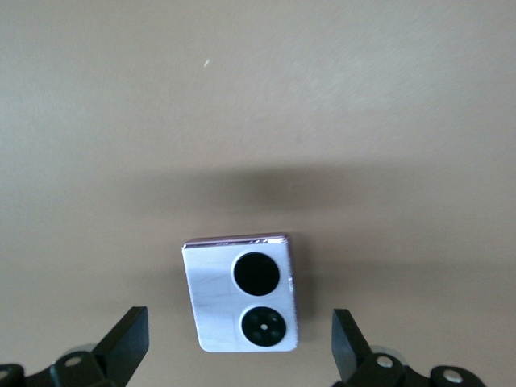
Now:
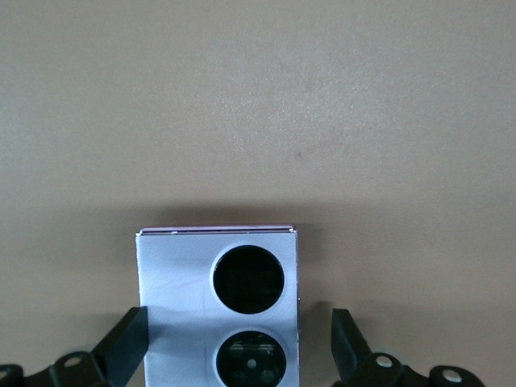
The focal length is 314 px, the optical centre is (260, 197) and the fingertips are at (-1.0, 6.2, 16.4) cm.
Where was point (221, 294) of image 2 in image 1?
[239, 283]
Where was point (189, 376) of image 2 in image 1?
[225, 335]
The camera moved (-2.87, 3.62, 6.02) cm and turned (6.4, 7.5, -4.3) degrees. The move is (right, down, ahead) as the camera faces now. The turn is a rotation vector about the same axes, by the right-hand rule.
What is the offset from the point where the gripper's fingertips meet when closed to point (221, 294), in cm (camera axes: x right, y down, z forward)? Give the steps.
In image 1: (239, 283)
Lens distortion: small
Without the rotation = (239, 283) rotated by (-6.4, -7.5, 4.3) degrees = (187, 321)
Parallax in x = 187 - 221 = -34 px
Pixels from centre = 187 - 260 = -73 px
Depth = (focal length * move right - pixels from centre * move ahead) / parallax = (314 * (-2.87) - (-73) * 6.02) / (-34) = (-901.18 - (-439.46)) / (-34) = -461.72 / (-34) = 13.6 cm
Right of the camera = (x - centre x) * depth / focal length = (221 - 260) * 13.6 / 314 = -1.7 cm
Down from the camera = (y - centre y) * depth / focal length = (294 - 197) * 13.6 / 314 = 4.2 cm
From the fingertips = (right, down, depth) - fingertips = (-1.7, 4.2, 13.6) - (-1.0, 6.2, 16.4) = (-0.7, -2.0, -2.8) cm
Between the fingers? no
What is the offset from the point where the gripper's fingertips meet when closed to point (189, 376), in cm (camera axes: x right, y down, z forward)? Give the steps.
In image 1: (225, 335)
Lens distortion: small
Without the rotation = (225, 335) rotated by (-6.4, -7.5, 4.3) degrees = (166, 379)
Parallax in x = 166 - 189 = -23 px
Pixels from centre = 166 - 260 = -94 px
Depth = (focal length * move right - pixels from centre * move ahead) / parallax = (314 * (-2.87) - (-94) * 6.02) / (-23) = (-901.18 - (-565.88)) / (-23) = -335.3 / (-23) = 14.6 cm
Right of the camera = (x - centre x) * depth / focal length = (189 - 260) * 14.6 / 314 = -3.3 cm
Down from the camera = (y - centre y) * depth / focal length = (376 - 197) * 14.6 / 314 = 8.3 cm
From the fingertips = (right, down, depth) - fingertips = (-3.3, 8.3, 14.6) - (-1.0, 6.2, 16.4) = (-2.3, 2.1, -1.8) cm
Between the fingers? no
